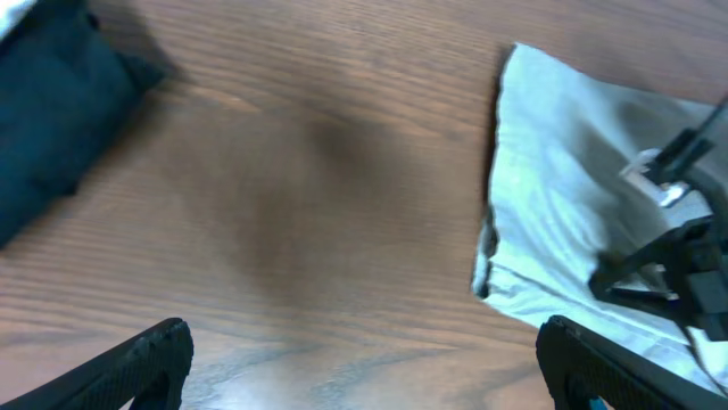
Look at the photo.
(1) Pulling the dark garment near x=74, y=85 to centre it in the picture: is the trailing edge its right or left side?
Solution: Left
(2) After spinning the image a half circle, would the cloth near x=580, y=123 lie right or left of centre?
Solution: Left
